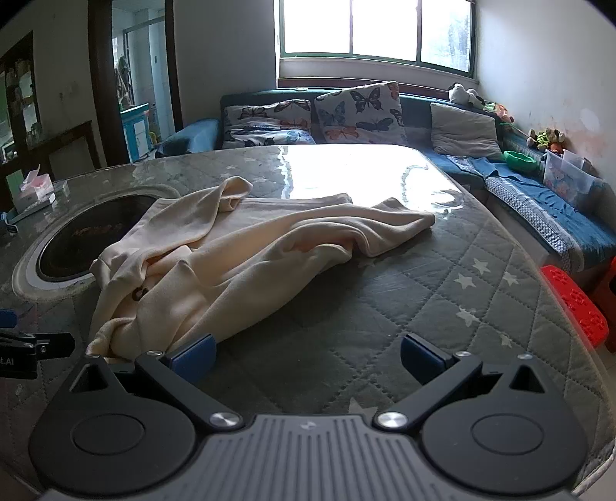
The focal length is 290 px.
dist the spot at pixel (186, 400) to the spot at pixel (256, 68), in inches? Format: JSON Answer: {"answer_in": 90.2}
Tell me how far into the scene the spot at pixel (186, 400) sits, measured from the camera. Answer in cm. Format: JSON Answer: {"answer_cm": 6.2}
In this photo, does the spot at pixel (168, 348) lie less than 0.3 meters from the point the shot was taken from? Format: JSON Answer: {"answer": true}
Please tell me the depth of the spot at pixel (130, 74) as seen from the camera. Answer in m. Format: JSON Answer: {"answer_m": 2.829}
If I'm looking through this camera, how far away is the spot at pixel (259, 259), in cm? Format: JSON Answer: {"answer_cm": 22.1}
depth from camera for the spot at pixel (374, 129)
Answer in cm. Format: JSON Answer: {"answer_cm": 178.6}
